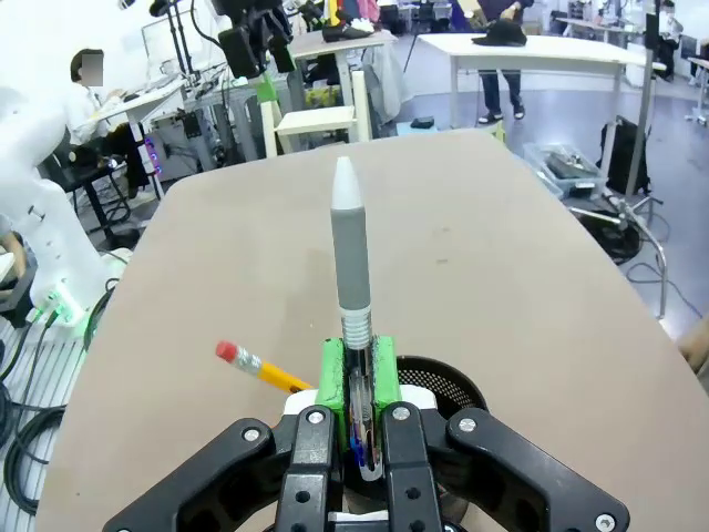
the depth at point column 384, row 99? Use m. Roughly 2.947 m.
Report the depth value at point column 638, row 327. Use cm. Roughly 30.6 cm.
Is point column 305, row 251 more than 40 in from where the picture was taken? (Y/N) N.
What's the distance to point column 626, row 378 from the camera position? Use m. Roughly 0.270 m.
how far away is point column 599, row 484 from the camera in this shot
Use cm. Roughly 21.2 cm.
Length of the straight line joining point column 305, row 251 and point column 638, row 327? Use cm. Roughly 36.4 cm.
